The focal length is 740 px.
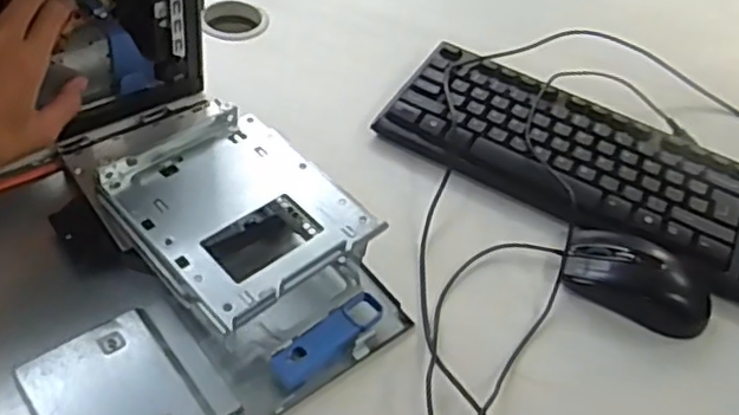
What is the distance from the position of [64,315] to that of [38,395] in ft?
0.257

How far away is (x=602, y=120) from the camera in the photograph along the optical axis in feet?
2.073

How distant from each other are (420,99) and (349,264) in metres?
0.187

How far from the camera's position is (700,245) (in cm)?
55.2

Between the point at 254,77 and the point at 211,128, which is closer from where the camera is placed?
the point at 211,128

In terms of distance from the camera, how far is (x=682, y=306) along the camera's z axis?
0.536m

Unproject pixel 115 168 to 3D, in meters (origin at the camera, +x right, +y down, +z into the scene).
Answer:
(-0.169, -0.026, 0.493)

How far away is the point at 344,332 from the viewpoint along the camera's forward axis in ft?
1.547

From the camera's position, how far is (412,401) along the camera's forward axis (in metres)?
0.464

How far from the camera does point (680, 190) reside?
23.08 inches

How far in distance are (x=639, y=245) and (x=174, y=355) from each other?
1.114 ft

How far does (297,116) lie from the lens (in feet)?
2.073

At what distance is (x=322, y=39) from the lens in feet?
2.366

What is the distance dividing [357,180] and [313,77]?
0.135 meters

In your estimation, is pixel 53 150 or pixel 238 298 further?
pixel 53 150

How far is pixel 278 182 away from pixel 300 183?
0.051ft

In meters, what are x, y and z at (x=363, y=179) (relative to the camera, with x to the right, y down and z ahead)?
(-0.005, -0.023, 0.593)

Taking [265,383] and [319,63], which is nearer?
[265,383]

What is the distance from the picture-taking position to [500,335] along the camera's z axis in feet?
1.652

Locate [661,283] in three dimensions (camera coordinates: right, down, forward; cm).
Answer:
(21.4, 5.5, 54.9)

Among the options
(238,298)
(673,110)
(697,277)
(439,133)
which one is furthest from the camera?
(673,110)

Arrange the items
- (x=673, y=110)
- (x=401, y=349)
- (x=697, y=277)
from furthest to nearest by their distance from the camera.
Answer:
(x=673, y=110)
(x=697, y=277)
(x=401, y=349)
